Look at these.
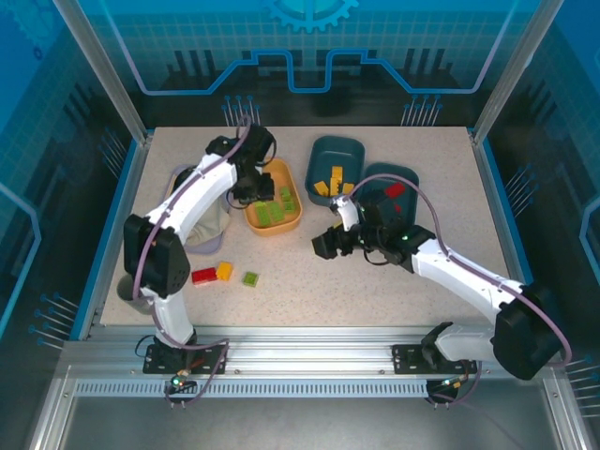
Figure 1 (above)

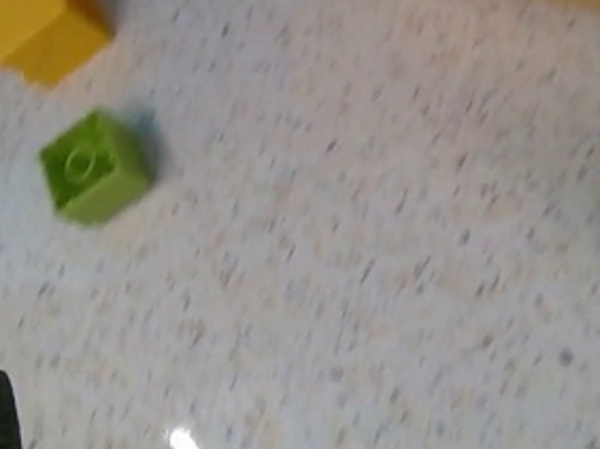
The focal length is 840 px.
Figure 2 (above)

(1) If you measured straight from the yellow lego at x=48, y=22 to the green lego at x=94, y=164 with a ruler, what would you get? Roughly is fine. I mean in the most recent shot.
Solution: Approx. 67 millimetres
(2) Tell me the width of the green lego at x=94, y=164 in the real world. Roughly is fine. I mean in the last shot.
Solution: Approx. 39 millimetres
